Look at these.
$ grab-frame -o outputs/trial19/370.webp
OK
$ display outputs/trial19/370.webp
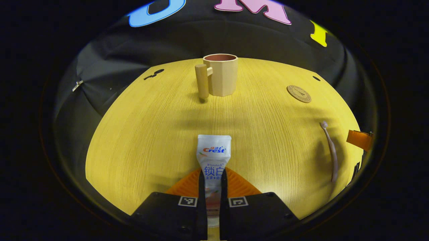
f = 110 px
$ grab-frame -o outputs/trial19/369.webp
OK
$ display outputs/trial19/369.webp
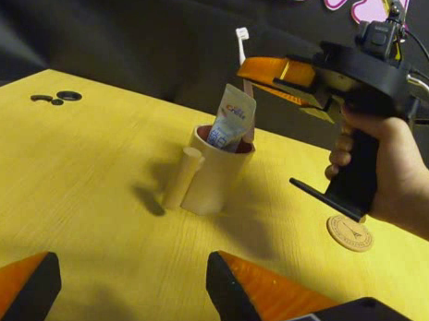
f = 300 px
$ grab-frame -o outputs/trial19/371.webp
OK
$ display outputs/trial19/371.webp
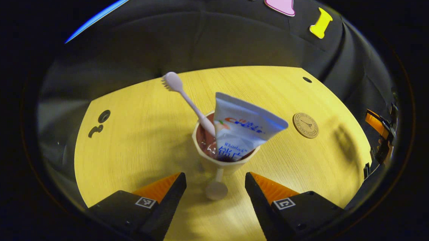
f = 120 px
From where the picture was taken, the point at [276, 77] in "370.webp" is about 307mm away.
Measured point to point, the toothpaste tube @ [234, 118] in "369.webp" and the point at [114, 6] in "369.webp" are 406mm apart.
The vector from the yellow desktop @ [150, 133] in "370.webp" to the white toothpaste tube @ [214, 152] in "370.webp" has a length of 143mm.
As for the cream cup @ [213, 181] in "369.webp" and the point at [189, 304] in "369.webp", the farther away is the cream cup @ [213, 181] in "369.webp".
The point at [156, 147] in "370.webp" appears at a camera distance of 174mm.
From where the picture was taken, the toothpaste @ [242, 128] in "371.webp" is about 86mm away.
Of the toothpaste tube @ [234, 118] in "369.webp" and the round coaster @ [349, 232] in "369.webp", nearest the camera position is the toothpaste tube.
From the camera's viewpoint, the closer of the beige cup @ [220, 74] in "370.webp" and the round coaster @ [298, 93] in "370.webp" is the beige cup.
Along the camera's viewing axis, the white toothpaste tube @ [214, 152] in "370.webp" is 133mm out.
